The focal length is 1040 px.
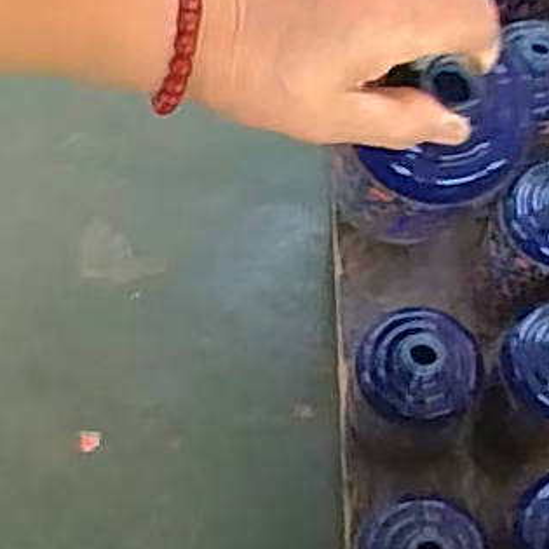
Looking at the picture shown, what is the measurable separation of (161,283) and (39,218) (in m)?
0.131

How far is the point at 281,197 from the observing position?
3.222ft

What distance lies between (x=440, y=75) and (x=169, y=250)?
573mm

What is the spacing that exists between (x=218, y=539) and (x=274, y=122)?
22.89 inches

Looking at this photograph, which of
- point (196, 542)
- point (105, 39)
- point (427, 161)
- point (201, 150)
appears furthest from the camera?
point (201, 150)

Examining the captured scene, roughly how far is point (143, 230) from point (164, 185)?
0.048 m

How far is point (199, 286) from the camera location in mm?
961

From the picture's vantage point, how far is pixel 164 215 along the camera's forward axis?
0.976 meters

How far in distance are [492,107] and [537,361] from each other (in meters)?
0.273

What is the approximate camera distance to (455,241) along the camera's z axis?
2.836 feet

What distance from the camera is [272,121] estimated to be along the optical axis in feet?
1.281

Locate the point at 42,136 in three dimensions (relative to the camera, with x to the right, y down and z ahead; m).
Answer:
(-0.220, -0.131, 0.986)

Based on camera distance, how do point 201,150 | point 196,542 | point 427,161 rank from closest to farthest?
1. point 427,161
2. point 196,542
3. point 201,150

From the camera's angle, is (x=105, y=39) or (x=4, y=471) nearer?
(x=105, y=39)

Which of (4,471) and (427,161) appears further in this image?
(4,471)

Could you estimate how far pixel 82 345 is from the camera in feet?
3.082

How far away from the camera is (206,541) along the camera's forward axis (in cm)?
89.6

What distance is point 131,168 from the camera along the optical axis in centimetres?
98.4

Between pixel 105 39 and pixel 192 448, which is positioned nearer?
pixel 105 39

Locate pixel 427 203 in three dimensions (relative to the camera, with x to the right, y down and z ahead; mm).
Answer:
(65, -30, 444)

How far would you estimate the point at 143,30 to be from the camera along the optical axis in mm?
364

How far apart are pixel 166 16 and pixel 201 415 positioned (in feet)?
1.989

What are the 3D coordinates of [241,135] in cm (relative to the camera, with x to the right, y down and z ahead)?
(-3.2, -13.2, 99.3)
